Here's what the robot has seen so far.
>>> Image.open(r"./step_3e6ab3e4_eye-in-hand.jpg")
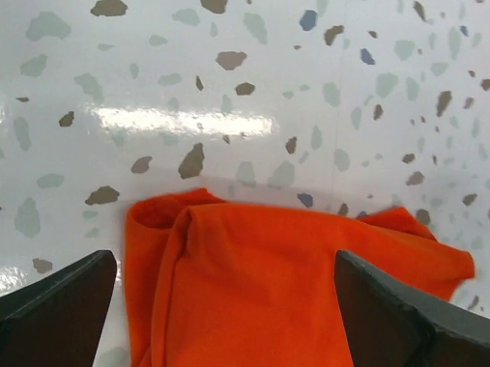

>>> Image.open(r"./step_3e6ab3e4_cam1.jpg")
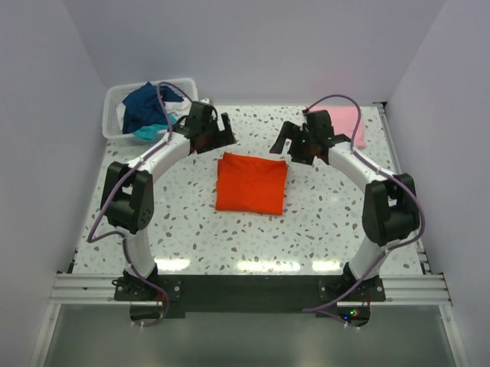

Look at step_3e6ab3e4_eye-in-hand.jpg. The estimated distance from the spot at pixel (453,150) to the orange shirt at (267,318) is 22.7 centimetres.
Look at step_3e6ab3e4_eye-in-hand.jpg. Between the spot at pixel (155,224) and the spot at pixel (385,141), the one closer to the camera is the spot at pixel (155,224).
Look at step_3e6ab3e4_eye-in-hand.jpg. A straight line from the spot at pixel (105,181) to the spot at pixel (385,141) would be 21.4 centimetres long.
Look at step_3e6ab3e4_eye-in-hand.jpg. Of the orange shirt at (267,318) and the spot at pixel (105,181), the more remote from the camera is the orange shirt at (267,318).
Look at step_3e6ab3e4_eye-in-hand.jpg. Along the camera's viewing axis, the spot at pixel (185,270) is 22.9 centimetres out.
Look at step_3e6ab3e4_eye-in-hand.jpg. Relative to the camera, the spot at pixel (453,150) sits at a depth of 33.9 centimetres.
